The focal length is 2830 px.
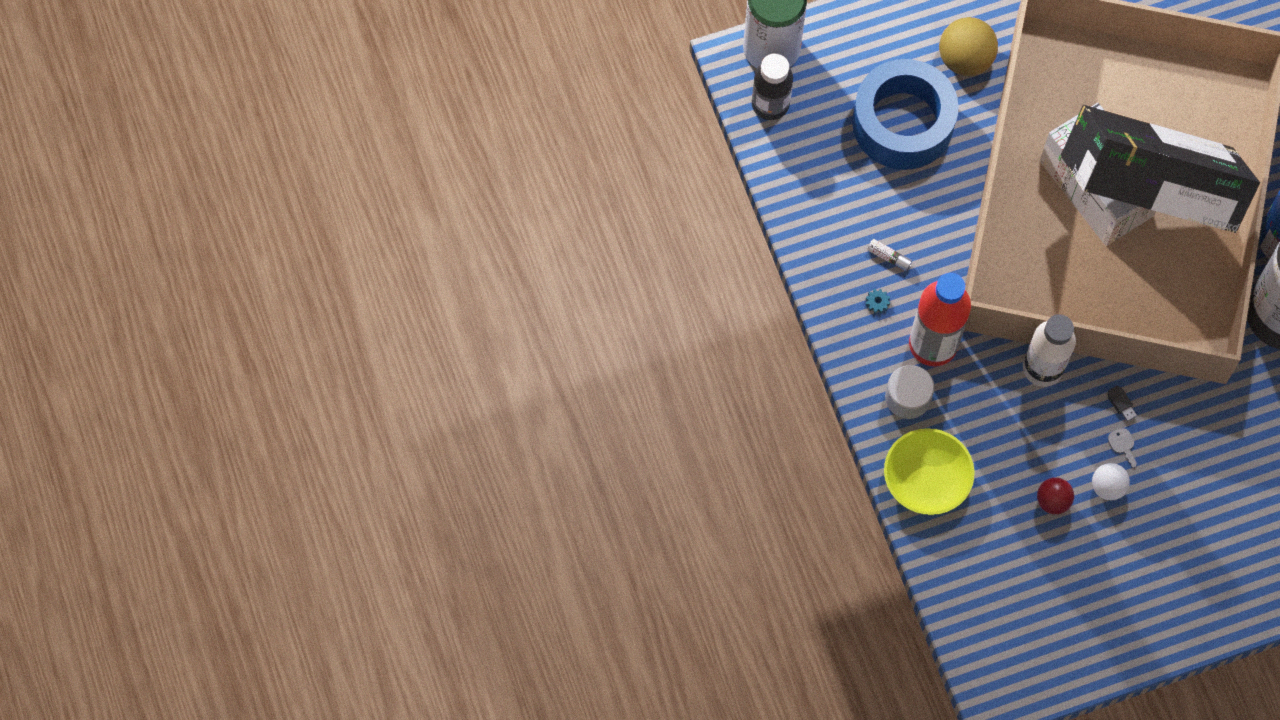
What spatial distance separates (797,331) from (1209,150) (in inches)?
38.56

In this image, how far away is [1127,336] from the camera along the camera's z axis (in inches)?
119.81

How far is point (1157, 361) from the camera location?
121.56 inches

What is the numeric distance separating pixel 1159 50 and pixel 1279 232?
0.28m

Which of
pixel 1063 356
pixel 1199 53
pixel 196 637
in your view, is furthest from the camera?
pixel 196 637

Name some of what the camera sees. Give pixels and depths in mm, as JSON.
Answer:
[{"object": "cylinder", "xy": [909, 391], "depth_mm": 3061}, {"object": "plug", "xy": [1121, 402], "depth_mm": 3086}]

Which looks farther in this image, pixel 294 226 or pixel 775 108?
pixel 294 226

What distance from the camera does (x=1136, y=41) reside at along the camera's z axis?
324.7cm

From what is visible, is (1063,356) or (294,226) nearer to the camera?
(1063,356)

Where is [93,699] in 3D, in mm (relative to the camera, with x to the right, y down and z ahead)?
(-723, 449, 3744)

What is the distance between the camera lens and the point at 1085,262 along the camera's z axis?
10.337 ft

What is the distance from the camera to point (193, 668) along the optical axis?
375.9cm

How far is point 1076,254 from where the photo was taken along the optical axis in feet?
10.35

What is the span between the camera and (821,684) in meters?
3.76

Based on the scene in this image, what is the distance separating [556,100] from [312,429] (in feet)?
1.96

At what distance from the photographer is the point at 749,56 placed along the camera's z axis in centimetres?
321.9

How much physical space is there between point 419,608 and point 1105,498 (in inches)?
43.74

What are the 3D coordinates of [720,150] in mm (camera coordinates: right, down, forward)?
(115, -299, 4030)
